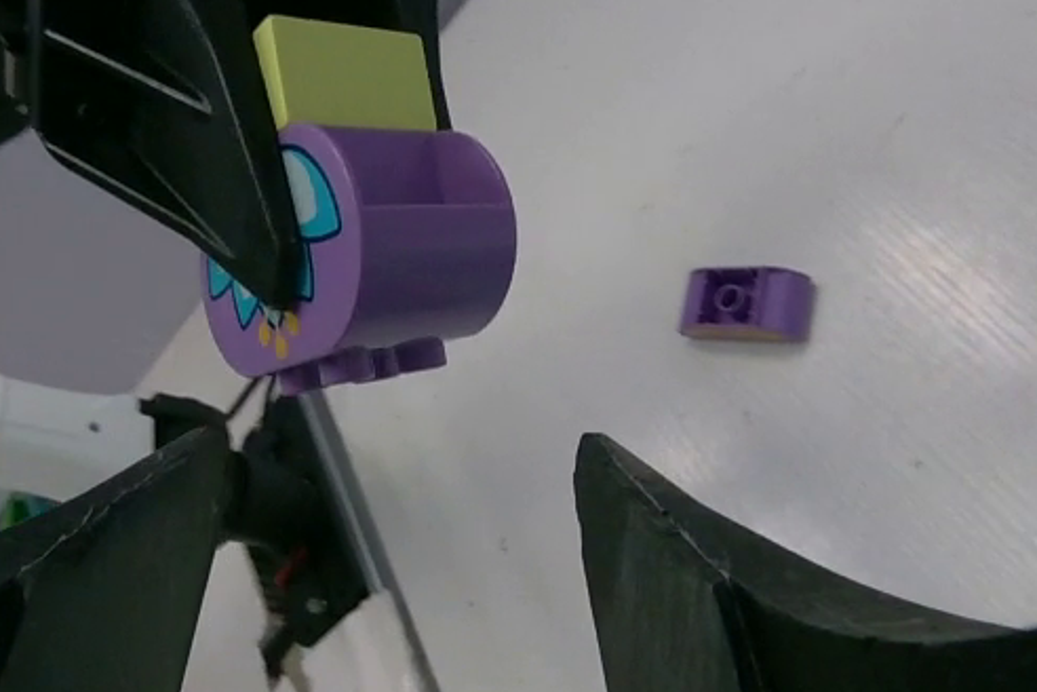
The purple brick located at 736,304 is how far from the camera? Round it.
Answer: 40 cm
What is the longest measurement of the purple brick located at 736,304? Round it.
Answer: 6 cm
Please report the distance between the lens and the yellow-green lego located at 334,74. Round it.
Answer: 14 cm
open gripper how much for the purple brick located at 736,304? Round it.
Answer: 4 cm
